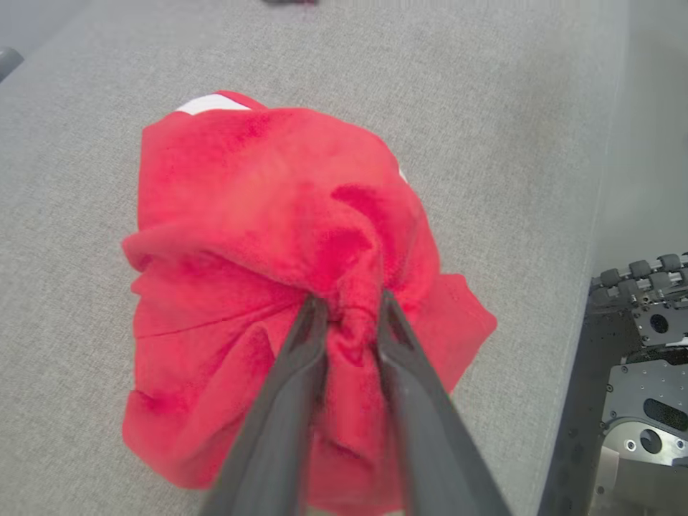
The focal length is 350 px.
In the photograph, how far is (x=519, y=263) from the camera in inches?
8.53

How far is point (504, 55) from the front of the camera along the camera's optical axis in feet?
0.93

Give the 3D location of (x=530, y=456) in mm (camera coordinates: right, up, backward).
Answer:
(98, -104, -173)

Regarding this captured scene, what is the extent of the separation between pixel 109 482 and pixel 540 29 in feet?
1.42

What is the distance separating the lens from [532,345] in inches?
7.71

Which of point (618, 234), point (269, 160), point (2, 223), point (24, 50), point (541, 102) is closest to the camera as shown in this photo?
point (269, 160)

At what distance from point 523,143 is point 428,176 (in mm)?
82

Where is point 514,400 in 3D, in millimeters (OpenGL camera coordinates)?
(93, -78, -185)

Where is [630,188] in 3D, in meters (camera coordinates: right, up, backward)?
(0.375, 0.092, -0.440)

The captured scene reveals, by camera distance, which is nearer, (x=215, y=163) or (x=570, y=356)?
(x=215, y=163)

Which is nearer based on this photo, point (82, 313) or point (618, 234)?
point (82, 313)

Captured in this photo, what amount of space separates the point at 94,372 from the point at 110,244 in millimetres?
73

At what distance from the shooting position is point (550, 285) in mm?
210

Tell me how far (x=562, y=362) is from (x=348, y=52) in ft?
0.85

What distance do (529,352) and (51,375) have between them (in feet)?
0.85

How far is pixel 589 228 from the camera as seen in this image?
22.3 centimetres

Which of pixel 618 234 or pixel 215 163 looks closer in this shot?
pixel 215 163

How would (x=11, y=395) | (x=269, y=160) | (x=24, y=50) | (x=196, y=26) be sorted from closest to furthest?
(x=269, y=160), (x=11, y=395), (x=196, y=26), (x=24, y=50)

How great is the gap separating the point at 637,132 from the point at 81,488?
2.245 feet

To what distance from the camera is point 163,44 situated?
28.2 centimetres

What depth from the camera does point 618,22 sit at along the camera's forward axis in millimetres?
298

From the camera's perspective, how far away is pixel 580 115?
26.1 cm

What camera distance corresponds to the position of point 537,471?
17.0 centimetres
